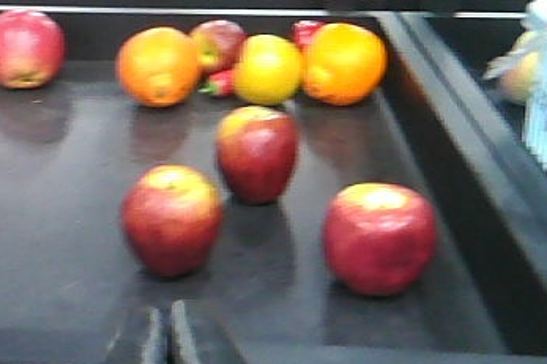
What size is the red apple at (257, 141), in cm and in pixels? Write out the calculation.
Physical span: about 8.7 cm
Endpoints: (257, 106), (257, 204)
Span in pixels = 204 - 106 = 98 px
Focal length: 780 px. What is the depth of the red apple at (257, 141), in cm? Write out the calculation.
Depth = focal length * physical span / span in pixels = 780 * 8.7 / 98 = 69.2 cm
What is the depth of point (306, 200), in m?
0.709
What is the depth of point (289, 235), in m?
0.652
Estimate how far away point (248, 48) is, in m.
0.896
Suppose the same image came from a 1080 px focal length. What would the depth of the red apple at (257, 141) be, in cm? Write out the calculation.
Depth = focal length * physical span / span in pixels = 1080 * 8.7 / 98 = 95.9 cm
